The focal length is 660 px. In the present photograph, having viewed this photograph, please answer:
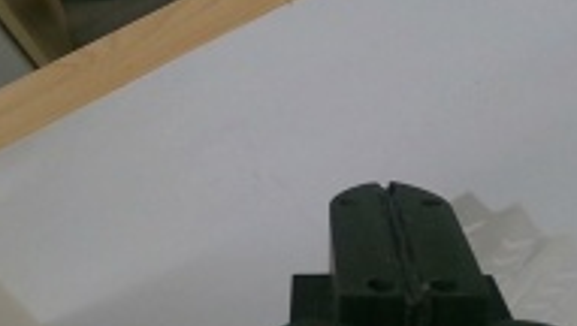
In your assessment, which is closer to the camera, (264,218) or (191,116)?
(264,218)

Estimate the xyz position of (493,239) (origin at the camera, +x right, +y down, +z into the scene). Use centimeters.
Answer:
(5.2, 2.0, 16.4)

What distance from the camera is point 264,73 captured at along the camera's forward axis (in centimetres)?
28.4

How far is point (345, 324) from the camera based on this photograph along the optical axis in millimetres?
79

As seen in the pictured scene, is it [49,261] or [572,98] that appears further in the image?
[49,261]

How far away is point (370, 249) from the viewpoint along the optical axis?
8.9 centimetres

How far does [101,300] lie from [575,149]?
0.542 ft

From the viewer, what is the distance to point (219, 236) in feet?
0.75

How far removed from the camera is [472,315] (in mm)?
77

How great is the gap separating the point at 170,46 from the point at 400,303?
31.1 centimetres

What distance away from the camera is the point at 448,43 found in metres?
0.26

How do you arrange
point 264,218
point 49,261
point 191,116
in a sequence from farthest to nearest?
1. point 191,116
2. point 49,261
3. point 264,218

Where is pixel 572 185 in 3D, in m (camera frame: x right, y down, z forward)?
(0.086, 0.007, 0.194)

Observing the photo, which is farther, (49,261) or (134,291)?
(49,261)

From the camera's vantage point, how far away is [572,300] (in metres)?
0.14

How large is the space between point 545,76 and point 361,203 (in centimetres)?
14.9

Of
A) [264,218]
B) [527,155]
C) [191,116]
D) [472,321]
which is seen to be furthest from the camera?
[191,116]

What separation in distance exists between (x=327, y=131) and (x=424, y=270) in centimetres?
16.5

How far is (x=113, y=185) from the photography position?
0.27 meters

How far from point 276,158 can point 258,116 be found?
1.06 inches

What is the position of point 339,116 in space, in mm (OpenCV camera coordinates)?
(20, -17, 250)

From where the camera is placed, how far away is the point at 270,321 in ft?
0.65

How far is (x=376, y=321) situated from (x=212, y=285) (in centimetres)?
14.2
